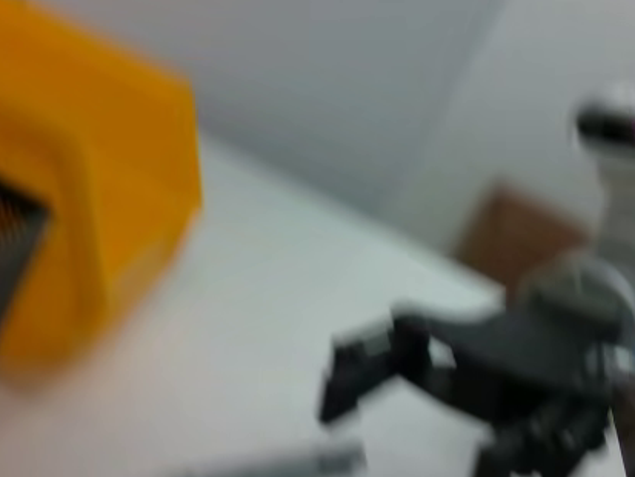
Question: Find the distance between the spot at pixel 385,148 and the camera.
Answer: 0.91 m

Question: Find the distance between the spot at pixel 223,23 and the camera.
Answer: 0.86 m

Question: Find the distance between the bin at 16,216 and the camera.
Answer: 0.31 m

